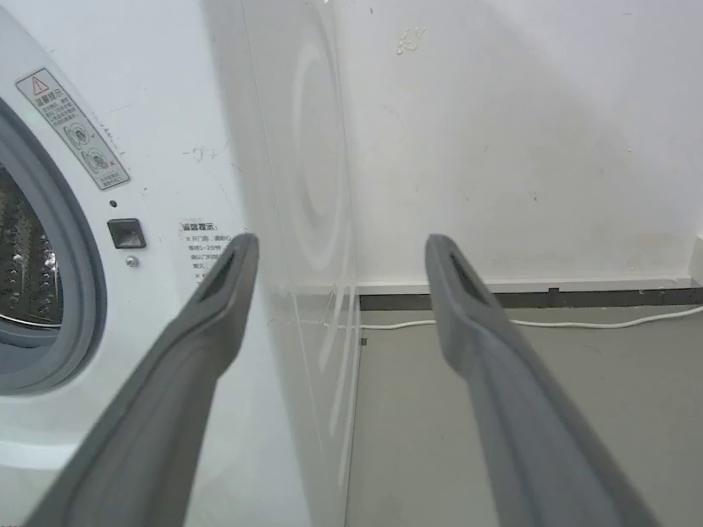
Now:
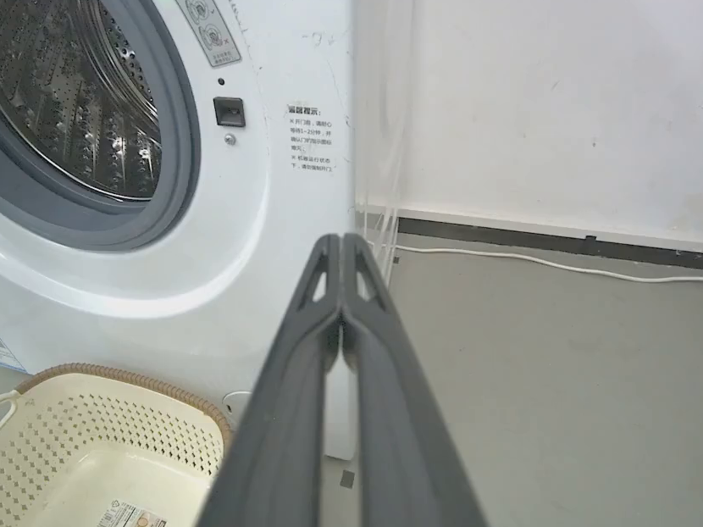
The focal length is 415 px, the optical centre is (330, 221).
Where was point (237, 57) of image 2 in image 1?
[126, 177]
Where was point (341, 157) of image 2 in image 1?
hidden
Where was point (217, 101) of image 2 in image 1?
[112, 224]
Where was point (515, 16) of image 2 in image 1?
[436, 91]
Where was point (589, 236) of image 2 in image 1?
[552, 289]
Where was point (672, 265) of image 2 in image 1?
[638, 305]
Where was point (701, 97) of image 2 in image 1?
[624, 142]
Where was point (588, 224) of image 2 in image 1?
[547, 276]
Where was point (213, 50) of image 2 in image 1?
[99, 173]
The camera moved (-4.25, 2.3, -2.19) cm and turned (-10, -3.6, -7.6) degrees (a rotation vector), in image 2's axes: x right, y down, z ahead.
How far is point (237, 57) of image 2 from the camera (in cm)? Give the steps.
Match in image 1: (126, 177)
Lens distortion: small
With the camera's turn undone = (126, 177) rotated by (10, 3.6, 7.6) degrees = (163, 78)
Shift in x = 163 - 237 = -74 px
Pixels from centre = 163 - 330 = -167 px
Depth = (focal length * move right - pixels from centre * move ahead) / shift = (415 * (-4.25) - (-167) * (-2.19)) / (-74) = (-1763.75 - 365.73) / (-74) = -2129.48 / (-74) = 28.8 cm
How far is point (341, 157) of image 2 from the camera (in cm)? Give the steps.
Match in image 1: hidden, so can't triangulate
Depth by eye: about 28.4 cm
